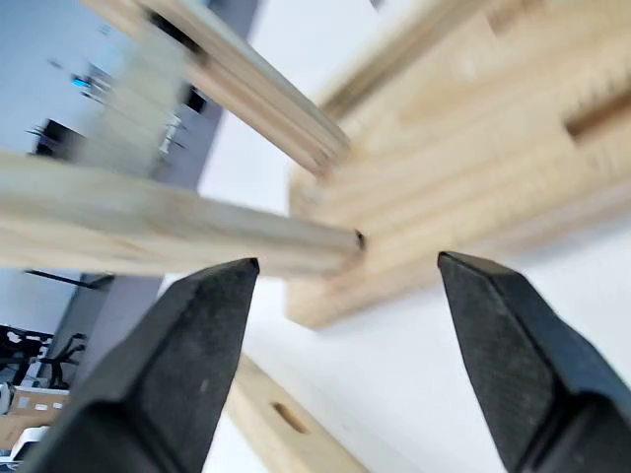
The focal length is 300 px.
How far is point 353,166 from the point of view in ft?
0.638

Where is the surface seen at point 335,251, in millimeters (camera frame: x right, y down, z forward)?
(3, 0, 150)

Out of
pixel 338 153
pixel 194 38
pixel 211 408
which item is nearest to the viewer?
pixel 211 408

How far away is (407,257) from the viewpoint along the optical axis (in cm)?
14.3

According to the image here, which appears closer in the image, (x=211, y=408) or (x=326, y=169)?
(x=211, y=408)

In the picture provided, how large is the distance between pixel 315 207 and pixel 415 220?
0.077 meters

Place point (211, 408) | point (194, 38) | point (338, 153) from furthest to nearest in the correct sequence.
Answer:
point (338, 153) > point (194, 38) > point (211, 408)

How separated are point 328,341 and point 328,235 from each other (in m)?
0.073

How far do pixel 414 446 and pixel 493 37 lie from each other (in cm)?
20.8

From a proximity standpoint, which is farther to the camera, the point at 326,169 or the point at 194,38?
the point at 326,169

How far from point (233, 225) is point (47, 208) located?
4.9 centimetres

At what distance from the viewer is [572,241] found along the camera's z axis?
117 mm

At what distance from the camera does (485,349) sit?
2.68 inches

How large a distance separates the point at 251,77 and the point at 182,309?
15.2cm

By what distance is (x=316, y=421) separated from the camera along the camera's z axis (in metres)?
0.170

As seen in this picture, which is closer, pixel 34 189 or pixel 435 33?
pixel 34 189

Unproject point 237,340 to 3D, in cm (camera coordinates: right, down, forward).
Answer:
(-2.6, 2.5, 8.5)

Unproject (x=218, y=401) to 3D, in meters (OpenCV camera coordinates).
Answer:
(-0.027, 0.037, 0.073)

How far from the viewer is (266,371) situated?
0.207 metres

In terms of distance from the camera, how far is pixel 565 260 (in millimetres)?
117

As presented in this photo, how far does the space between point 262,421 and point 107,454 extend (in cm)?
12.4

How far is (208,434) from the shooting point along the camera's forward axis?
0.068 meters

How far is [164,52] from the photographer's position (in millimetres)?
134
